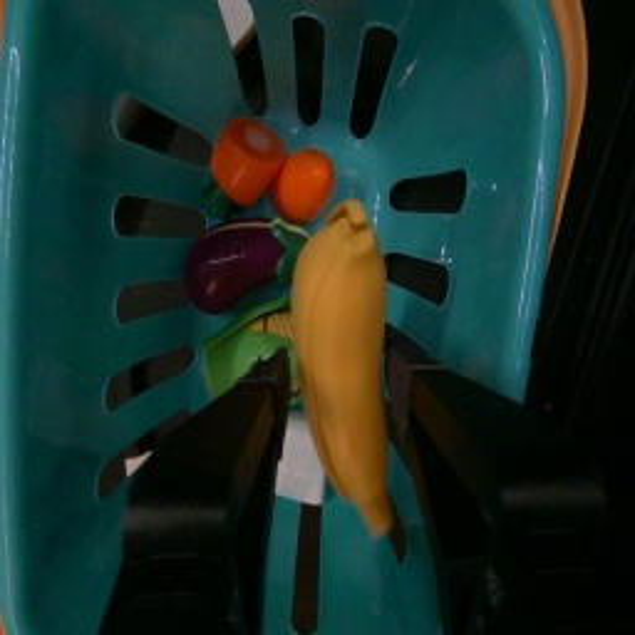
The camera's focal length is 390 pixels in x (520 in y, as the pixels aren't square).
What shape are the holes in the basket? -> They are long, narrow slots with rounded corners.
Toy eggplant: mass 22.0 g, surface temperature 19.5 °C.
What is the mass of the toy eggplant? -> 22.0 g
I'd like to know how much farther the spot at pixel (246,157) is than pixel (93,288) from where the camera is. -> 0.043 metres.
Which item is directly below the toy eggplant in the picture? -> The toy corn with green husk
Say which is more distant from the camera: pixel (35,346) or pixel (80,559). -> Pixel (80,559).
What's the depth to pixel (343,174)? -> 0.246 metres.
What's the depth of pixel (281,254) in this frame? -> 0.222 metres.
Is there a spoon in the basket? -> No, there isn't.
